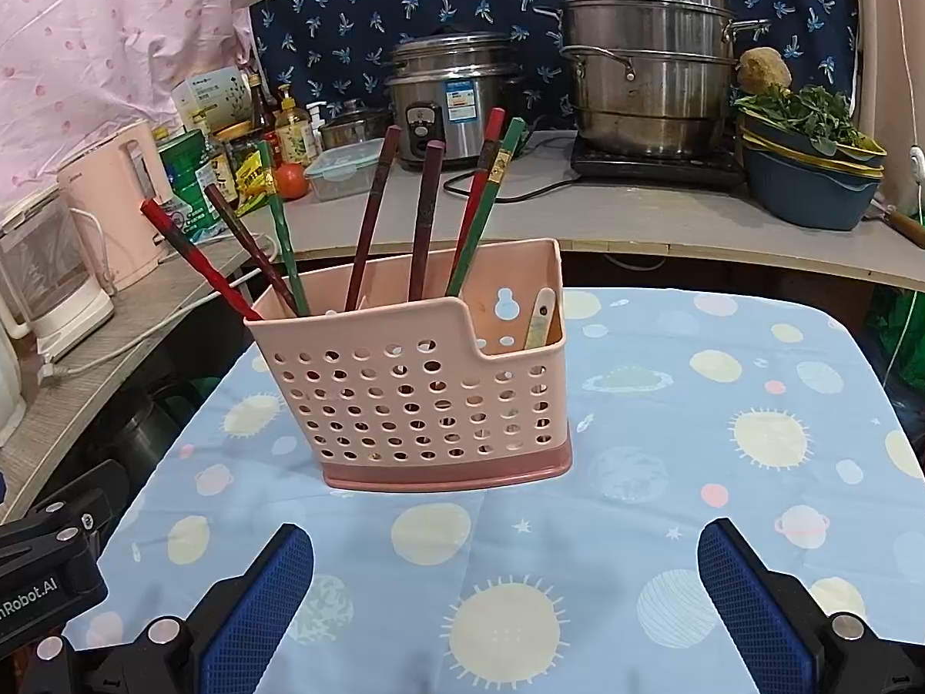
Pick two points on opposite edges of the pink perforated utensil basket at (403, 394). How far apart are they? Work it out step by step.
Actual size: about 16.1 cm
Edges: (399, 256), (428, 491)
Apparent size = sqrt((428 - 399)^2 + (491 - 256)^2) = 237 px
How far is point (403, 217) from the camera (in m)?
0.65
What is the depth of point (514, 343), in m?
0.32
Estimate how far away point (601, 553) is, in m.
0.28
